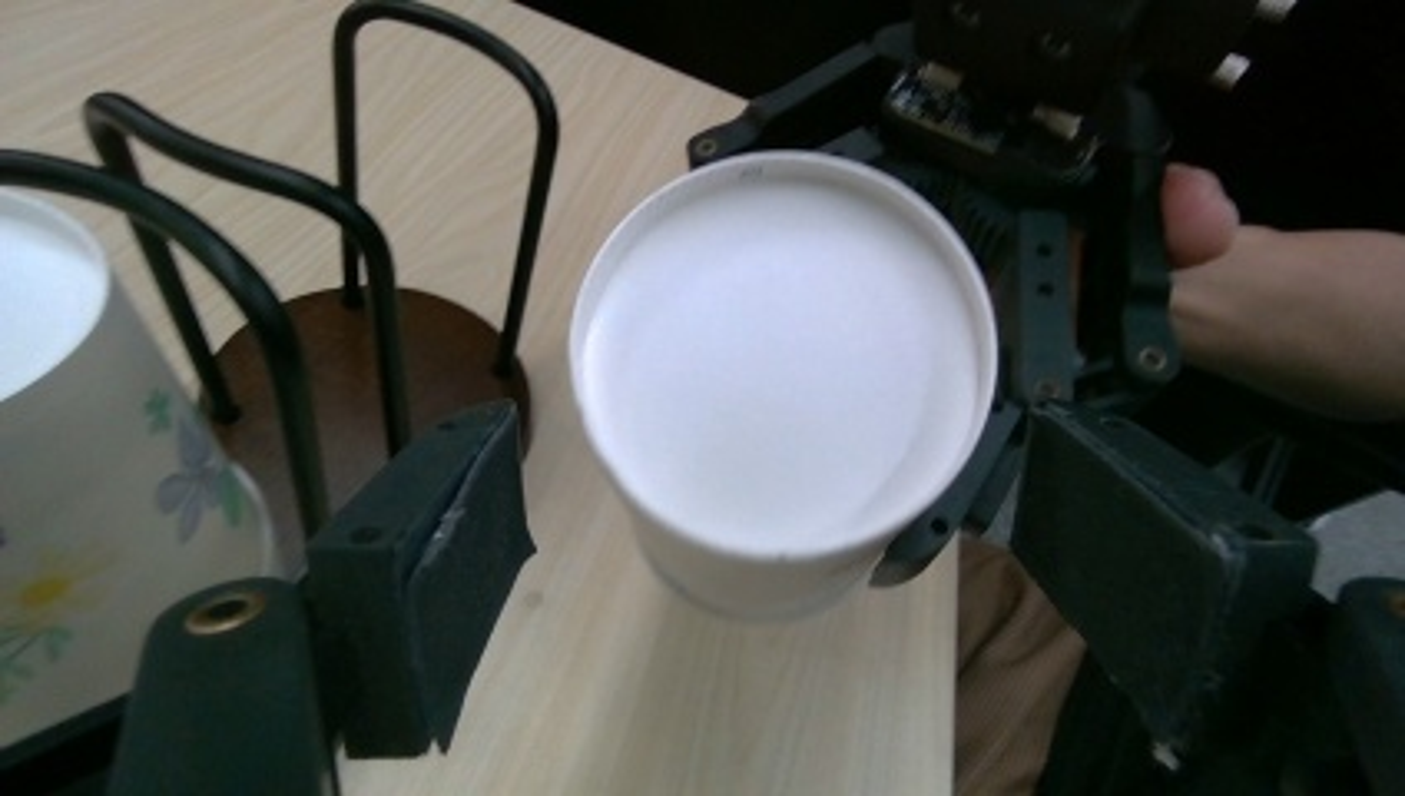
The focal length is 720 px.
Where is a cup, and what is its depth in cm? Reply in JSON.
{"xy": [783, 323], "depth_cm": 9.1}
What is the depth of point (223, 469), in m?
0.144
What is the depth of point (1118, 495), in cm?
7.6
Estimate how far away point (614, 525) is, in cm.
25.8
